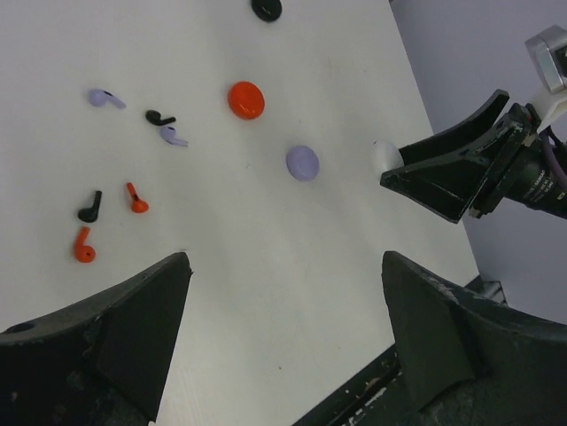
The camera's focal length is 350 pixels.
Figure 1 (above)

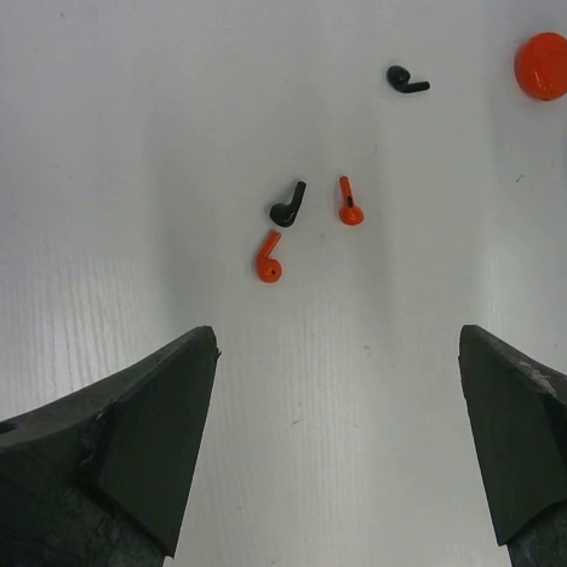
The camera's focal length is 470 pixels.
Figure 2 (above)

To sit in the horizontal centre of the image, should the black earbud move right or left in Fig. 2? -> Left.
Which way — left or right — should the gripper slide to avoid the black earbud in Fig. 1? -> Right.
